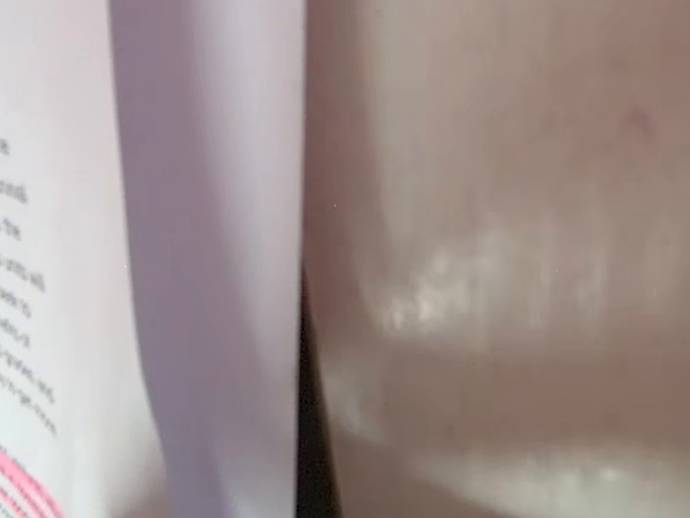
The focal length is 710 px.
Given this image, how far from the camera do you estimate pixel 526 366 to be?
0.263ft

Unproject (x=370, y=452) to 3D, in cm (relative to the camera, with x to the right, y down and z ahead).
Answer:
(0.2, 2.3, 9.8)

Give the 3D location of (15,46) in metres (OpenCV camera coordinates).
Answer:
(-0.040, -0.024, 0.077)

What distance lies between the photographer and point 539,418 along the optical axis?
0.270ft

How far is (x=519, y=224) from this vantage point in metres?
0.07

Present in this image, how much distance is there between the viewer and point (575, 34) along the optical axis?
0.06m

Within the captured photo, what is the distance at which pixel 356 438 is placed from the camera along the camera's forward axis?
0.320ft

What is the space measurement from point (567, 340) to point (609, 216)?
14 millimetres

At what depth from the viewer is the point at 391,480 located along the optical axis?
98 millimetres

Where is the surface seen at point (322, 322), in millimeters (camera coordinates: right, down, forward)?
(-4, 7, 91)

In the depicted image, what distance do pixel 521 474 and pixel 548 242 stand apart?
0.03 metres

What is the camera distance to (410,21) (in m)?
0.07

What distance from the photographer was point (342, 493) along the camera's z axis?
104 millimetres

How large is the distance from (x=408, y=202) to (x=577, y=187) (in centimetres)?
1.6

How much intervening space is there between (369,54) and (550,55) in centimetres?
1.6

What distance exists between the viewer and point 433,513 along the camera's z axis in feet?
0.32

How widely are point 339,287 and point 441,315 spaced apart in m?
0.01
